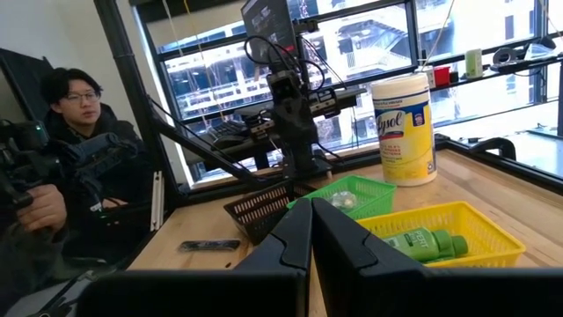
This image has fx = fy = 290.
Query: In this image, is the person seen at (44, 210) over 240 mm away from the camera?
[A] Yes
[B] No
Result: A
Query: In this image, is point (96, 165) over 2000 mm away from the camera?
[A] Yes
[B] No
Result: B
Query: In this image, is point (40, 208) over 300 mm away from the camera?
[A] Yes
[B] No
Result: A
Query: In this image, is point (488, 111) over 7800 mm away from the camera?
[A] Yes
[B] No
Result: B
